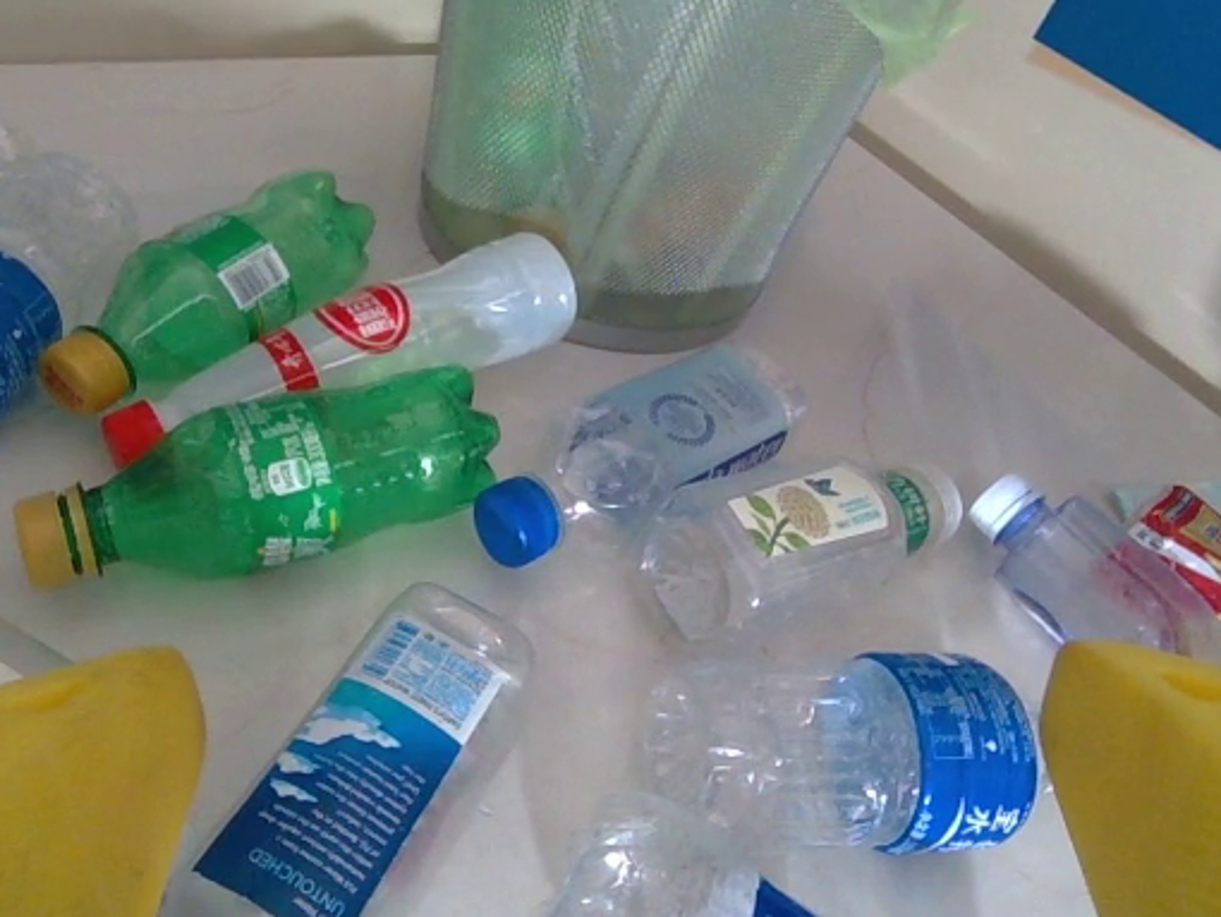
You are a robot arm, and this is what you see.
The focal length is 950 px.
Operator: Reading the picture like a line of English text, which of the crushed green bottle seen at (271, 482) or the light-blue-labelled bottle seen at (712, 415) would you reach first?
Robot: the crushed green bottle
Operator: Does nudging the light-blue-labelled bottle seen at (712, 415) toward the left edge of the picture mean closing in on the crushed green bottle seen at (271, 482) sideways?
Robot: yes
